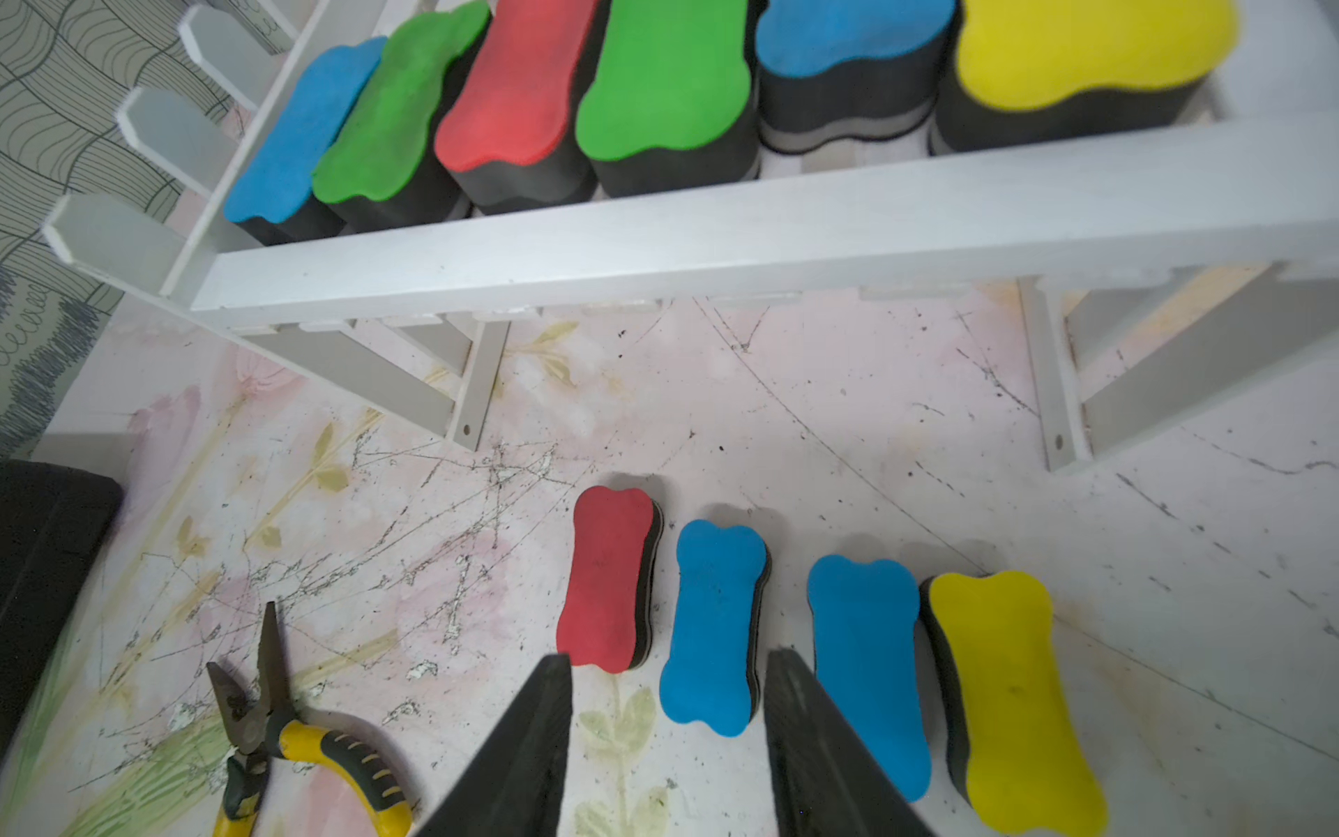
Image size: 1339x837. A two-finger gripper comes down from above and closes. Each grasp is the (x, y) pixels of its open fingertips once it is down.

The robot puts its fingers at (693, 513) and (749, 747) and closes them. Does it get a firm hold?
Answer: No

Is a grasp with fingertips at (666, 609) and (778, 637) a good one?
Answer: Yes

